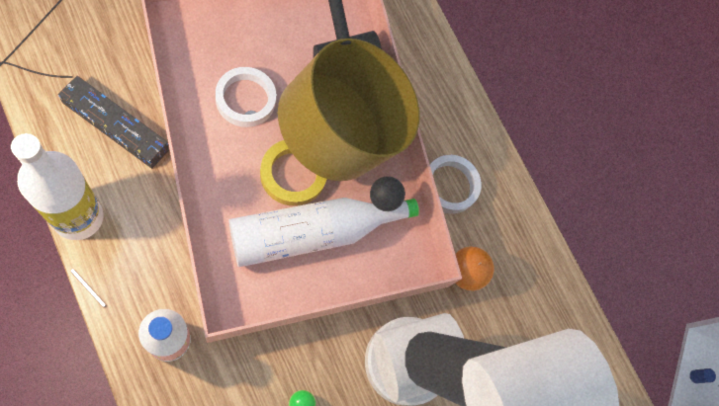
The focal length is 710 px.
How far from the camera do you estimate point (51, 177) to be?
89.1 centimetres

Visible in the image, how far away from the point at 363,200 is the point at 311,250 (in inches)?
5.69

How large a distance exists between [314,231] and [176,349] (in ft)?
0.869

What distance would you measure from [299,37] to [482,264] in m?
0.517

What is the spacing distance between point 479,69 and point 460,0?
23.3 cm

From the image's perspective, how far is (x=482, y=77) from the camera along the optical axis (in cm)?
205.4

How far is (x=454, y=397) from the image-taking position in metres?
0.811

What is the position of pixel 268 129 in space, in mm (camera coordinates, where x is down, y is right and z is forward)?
(-124, -154, 1202)

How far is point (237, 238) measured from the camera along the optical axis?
3.485ft

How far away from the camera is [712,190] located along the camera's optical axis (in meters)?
2.081

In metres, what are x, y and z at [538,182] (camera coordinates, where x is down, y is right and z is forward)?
(-0.059, 0.507, 1.987)

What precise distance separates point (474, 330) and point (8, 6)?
37.18 inches

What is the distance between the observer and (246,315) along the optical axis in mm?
1106

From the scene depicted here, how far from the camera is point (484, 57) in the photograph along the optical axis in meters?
2.075

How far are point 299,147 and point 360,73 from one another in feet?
0.618

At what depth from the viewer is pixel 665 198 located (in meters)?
2.044

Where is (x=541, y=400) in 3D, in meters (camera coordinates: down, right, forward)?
(0.178, 0.164, 0.631)

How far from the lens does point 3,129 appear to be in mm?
1768
